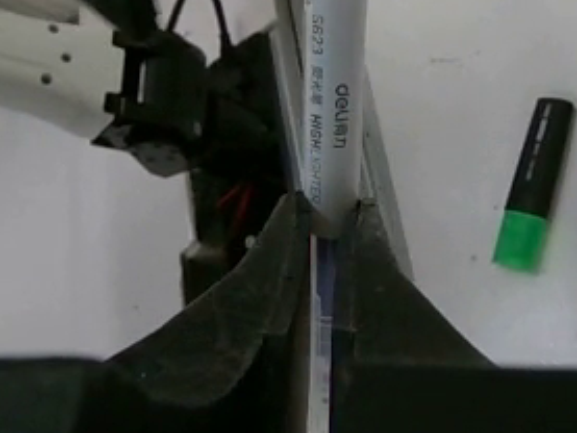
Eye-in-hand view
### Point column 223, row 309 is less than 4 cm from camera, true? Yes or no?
No.

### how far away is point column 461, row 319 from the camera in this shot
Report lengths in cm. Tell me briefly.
It's about 50.1 cm away.

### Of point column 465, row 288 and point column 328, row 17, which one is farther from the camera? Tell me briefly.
I think point column 465, row 288.

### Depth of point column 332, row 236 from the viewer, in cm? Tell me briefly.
Close to 12.1 cm.

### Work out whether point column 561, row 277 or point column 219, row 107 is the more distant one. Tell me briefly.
Point column 219, row 107, I'd say.

